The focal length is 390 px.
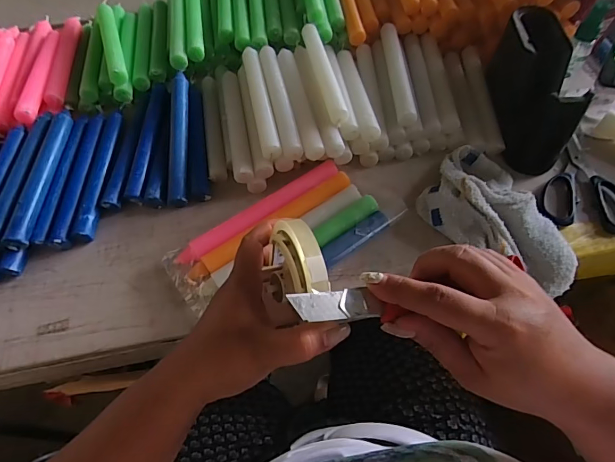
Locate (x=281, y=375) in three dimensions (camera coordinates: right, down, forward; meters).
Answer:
(-0.073, 0.403, 1.099)

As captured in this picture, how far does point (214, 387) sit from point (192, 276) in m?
0.179

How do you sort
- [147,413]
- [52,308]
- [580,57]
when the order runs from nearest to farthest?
[147,413], [52,308], [580,57]

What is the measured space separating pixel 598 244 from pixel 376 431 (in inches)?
12.02

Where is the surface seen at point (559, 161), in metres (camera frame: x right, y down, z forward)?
(0.309, -0.086, 0.483)

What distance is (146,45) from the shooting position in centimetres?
59.2

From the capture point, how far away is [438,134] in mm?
498

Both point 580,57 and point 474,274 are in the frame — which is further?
point 580,57

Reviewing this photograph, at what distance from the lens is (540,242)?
401 mm

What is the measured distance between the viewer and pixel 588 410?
0.731 ft

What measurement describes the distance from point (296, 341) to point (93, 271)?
29.9 centimetres

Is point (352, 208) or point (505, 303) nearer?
point (505, 303)

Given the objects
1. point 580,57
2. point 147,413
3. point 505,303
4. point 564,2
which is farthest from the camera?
point 564,2

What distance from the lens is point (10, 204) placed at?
0.433 meters

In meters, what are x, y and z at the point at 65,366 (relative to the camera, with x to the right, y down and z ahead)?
(-0.240, 0.134, 0.391)

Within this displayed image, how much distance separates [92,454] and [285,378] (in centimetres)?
89.5

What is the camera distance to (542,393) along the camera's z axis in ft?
0.730

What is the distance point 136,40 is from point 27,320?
425 mm

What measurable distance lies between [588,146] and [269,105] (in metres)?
0.425

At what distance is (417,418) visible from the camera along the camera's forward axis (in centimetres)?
44.8

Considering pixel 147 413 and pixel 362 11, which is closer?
pixel 147 413

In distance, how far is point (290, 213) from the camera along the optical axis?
432mm

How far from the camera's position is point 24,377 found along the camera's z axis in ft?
1.279
